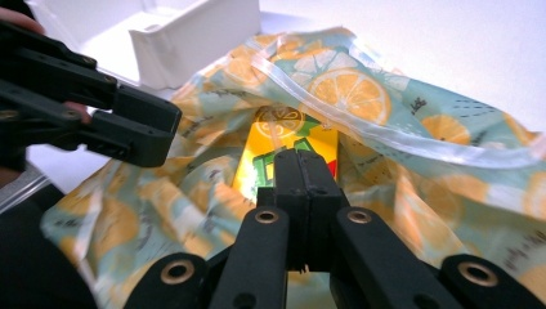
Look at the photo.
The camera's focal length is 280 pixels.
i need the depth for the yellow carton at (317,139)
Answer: 0.195 m
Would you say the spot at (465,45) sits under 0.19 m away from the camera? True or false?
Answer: False
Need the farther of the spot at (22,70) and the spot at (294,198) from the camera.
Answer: The spot at (22,70)
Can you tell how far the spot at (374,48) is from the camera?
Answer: 0.330 m
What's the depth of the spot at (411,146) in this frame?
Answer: 0.142 m
